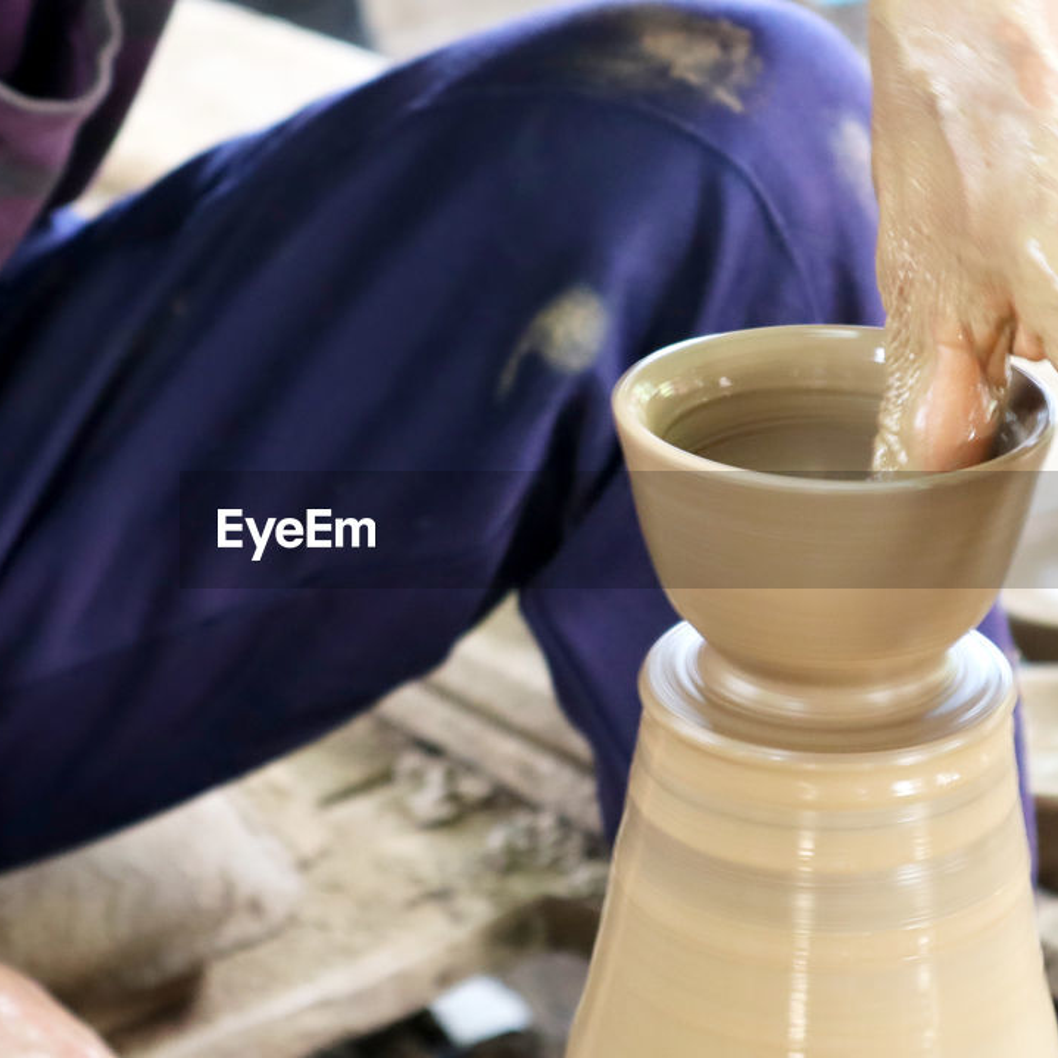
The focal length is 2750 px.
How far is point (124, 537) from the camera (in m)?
0.692
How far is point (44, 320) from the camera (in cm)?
71.4
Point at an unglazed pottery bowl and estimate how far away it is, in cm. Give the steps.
Position in the image: (812, 505)
Endpoints: (614, 406), (998, 592)
Apparent span = √((998 - 614)² + (592 - 406)²) = 427 px
True span ≈ 7.8 cm
Depth = focal length × true span / apparent span = 2750 × 7.8 / 427 = 50.2 cm
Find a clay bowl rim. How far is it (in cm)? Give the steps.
Position in the image: (798, 483)
Endpoints: (614, 403), (1051, 437)
Apparent span = √((1051 - 614)² + (437 - 403)²) = 438 px
True span ≈ 8.0 cm
Depth = focal length × true span / apparent span = 2750 × 8.0 / 438 = 50.2 cm
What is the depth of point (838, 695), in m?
0.514
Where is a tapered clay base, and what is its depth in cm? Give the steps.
Position in the image: (820, 882)
Endpoints: (609, 901), (1027, 863)
Apparent span = √((1027 - 609)² + (901 - 863)²) = 420 px
True span ≈ 7.9 cm
Depth = focal length × true span / apparent span = 2750 × 7.9 / 420 = 51.7 cm
